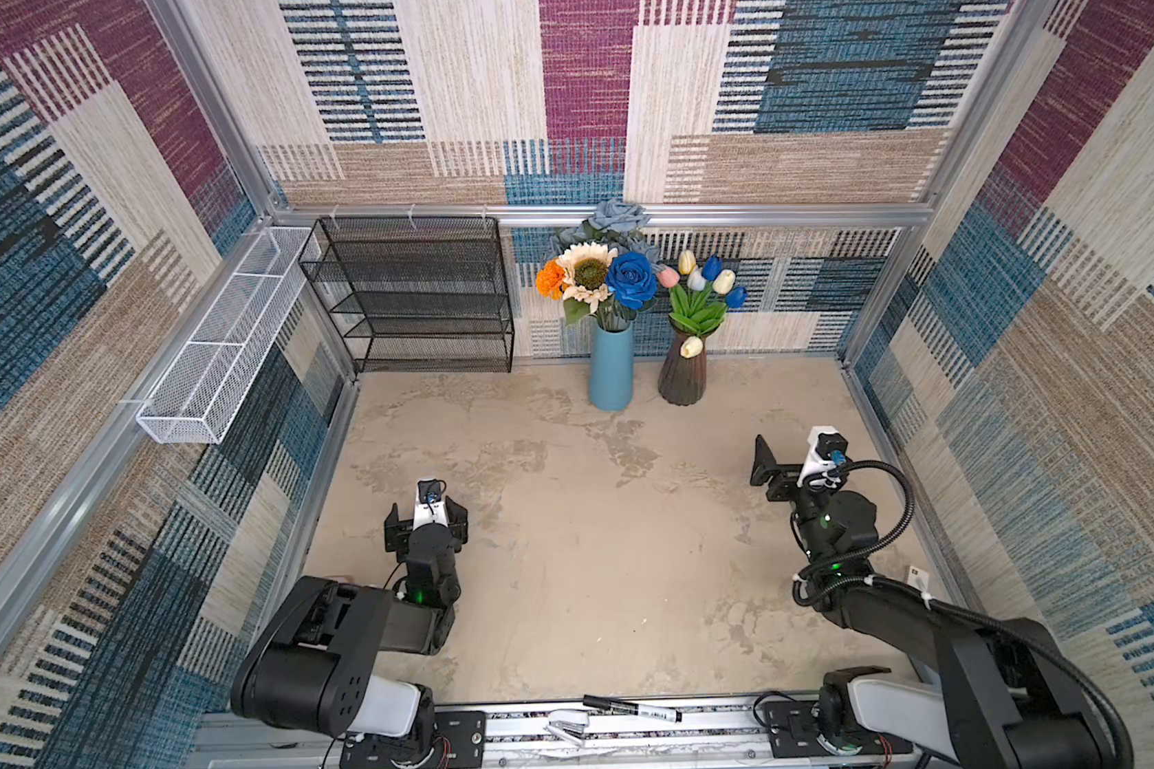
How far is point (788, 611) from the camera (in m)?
0.867
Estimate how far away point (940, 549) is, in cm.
98.6
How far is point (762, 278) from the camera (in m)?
1.136
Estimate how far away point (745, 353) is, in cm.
129.5
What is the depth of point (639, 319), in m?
1.208
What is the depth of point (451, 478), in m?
1.037
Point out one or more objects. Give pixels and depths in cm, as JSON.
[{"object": "deep blue rose", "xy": [634, 278], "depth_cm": 70.6}, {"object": "cream sunflower", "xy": [586, 273], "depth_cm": 78.0}, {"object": "black wire mesh shelf", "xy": [417, 295], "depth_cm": 113.0}]
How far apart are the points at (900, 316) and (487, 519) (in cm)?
95.0
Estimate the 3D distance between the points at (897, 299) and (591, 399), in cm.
68.4
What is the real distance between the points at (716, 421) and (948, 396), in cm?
42.1
